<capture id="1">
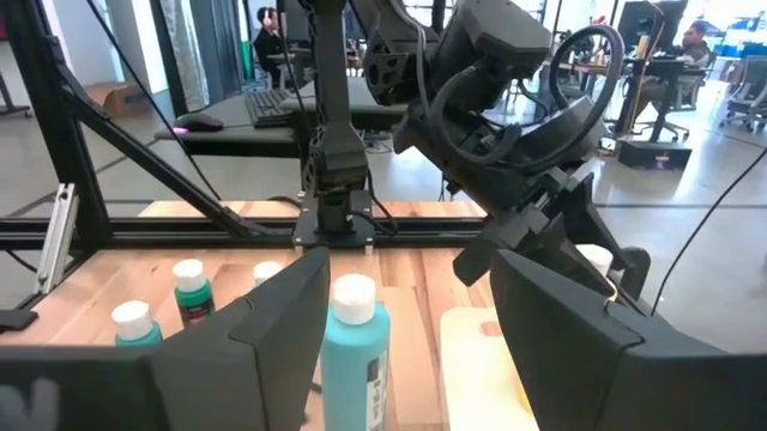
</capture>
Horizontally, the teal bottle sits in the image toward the left.
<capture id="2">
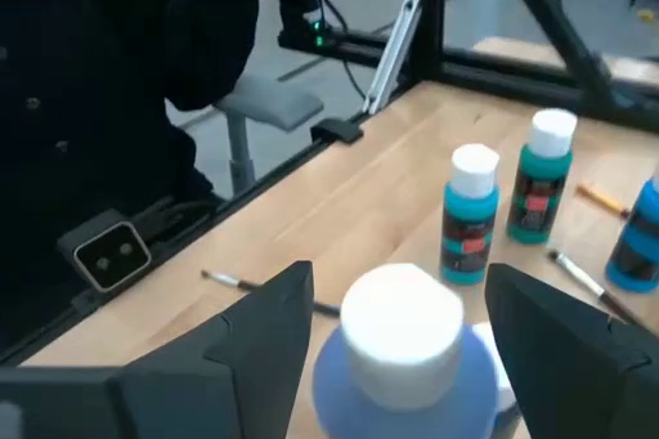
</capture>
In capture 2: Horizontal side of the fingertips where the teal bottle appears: right
